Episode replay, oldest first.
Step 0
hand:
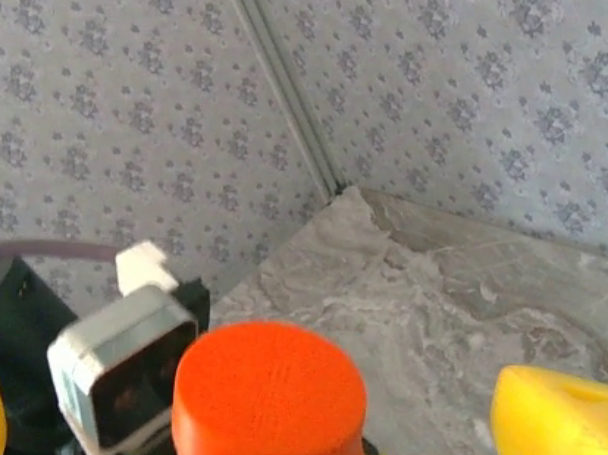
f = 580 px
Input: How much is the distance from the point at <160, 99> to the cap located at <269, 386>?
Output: approximately 28.9 inches
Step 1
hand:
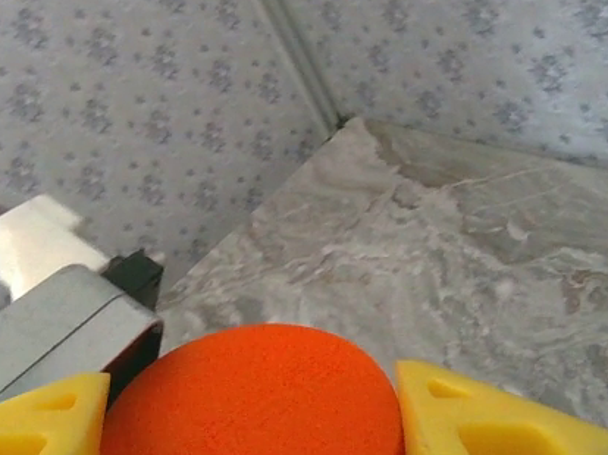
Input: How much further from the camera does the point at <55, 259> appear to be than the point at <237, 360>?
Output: approximately 1.0 inches
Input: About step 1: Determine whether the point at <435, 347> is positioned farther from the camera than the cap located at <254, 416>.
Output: yep
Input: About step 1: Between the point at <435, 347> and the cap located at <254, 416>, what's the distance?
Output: approximately 18.5 inches
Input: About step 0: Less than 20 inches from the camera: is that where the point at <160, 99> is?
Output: nope
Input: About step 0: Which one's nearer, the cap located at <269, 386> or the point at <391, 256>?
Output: the cap located at <269, 386>
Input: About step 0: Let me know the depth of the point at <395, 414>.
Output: approximately 24.9 inches
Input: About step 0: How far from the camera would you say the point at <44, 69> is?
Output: approximately 27.8 inches
